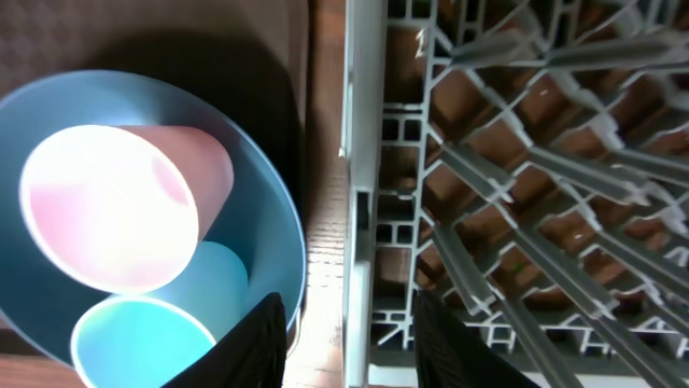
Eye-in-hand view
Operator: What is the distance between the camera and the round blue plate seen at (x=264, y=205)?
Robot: 22.7 cm
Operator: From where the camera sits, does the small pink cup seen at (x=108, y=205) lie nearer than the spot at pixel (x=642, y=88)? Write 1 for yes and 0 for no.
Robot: 1
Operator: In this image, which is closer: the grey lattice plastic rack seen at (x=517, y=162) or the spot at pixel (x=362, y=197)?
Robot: The spot at pixel (x=362, y=197)
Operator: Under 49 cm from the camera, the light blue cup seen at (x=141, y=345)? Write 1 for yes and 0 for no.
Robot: 1
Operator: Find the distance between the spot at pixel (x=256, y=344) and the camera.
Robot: 6.6 cm
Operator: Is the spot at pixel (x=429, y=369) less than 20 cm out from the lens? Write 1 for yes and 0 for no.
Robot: 1
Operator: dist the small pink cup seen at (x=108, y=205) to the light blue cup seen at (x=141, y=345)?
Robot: 9.5 cm
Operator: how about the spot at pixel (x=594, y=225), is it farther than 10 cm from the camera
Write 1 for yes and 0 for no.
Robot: 1
